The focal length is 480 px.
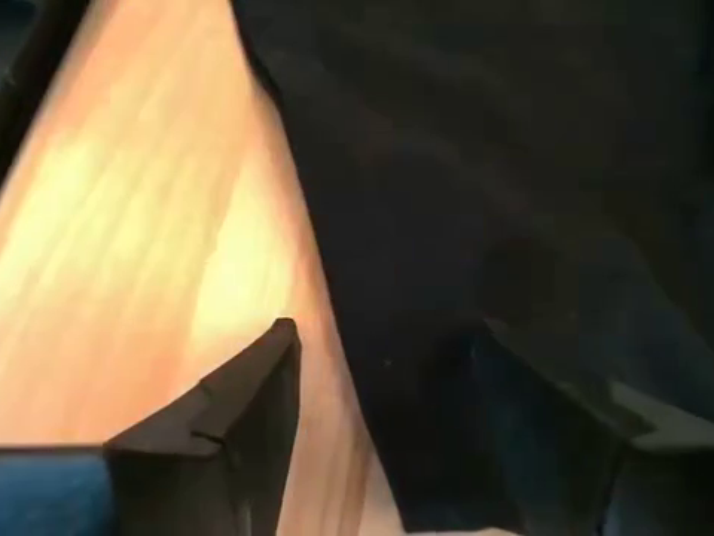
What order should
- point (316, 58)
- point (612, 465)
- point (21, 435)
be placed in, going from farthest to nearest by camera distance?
1. point (316, 58)
2. point (21, 435)
3. point (612, 465)

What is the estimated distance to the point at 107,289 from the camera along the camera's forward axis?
0.101 m

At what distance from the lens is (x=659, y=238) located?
137 millimetres

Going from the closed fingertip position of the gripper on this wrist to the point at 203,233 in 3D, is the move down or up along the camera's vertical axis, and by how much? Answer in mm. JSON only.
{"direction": "up", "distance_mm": 27}

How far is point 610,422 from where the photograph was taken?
0.063 m

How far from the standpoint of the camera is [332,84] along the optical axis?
0.417ft

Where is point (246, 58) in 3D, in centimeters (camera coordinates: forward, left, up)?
(12.4, 2.9, 5.4)

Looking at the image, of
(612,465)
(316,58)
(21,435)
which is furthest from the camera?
(316,58)

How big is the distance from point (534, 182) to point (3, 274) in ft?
0.422

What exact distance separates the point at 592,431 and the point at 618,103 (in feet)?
0.384

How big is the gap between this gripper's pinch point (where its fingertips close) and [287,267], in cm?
2.9

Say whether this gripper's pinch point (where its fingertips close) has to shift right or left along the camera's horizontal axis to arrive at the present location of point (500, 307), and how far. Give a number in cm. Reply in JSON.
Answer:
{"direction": "right", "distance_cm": 2.8}

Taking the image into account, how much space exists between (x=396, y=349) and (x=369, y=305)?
0.037ft

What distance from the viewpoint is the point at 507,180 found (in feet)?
0.423

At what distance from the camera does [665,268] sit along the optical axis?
0.134 m

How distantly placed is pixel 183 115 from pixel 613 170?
118mm

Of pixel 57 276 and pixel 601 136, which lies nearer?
pixel 57 276

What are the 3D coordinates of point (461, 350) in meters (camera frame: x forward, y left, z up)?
(0.111, -0.024, -0.019)

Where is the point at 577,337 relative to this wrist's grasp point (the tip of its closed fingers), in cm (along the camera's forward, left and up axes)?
(1.0, -4.8, 0.2)

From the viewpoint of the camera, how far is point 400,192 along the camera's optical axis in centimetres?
12.0

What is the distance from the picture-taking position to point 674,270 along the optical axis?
0.135 m

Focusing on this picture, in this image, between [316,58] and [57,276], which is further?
[316,58]

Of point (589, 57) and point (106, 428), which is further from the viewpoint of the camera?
point (589, 57)

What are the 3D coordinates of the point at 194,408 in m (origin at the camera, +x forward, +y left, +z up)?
(0.065, 0.022, -0.019)

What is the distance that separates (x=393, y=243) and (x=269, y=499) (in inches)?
2.43

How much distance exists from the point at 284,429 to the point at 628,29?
159mm

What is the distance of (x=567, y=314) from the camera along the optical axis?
12.1cm
